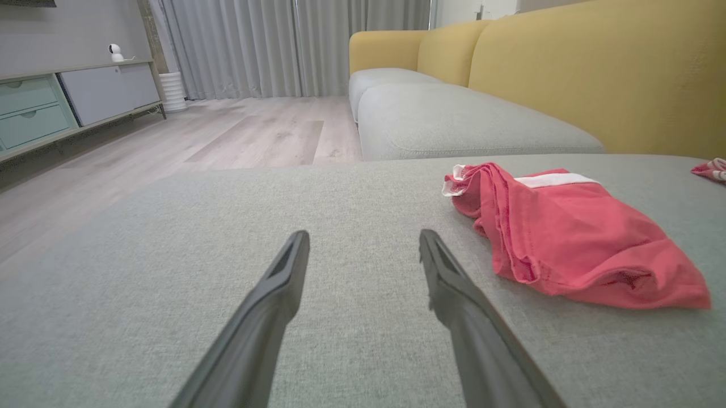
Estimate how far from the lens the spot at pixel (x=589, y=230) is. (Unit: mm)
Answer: Roughly 196 mm.
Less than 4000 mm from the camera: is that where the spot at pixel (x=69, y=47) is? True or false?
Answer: True.
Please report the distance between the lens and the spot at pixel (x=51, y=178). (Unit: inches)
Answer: Roughly 54 in.
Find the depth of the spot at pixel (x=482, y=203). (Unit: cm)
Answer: Roughly 22 cm.
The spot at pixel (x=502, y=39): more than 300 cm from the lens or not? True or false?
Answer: False.
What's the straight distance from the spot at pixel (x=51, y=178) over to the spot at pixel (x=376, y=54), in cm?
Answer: Roughly 247 cm.
